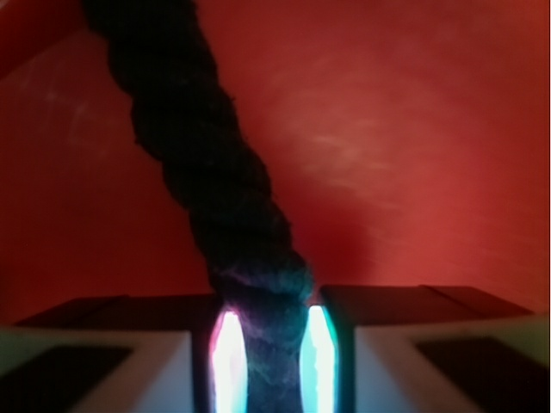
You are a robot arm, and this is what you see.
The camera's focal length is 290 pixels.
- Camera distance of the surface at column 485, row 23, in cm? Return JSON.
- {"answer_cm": 7.3}
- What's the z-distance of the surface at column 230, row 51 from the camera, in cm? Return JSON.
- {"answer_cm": 7.2}
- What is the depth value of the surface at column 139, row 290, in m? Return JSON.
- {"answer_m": 0.089}
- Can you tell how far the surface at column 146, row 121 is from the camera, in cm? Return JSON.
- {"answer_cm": 6.7}
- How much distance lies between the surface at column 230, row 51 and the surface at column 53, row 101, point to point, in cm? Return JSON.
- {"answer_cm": 5.0}
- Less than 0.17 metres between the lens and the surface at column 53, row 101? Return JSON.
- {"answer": true}
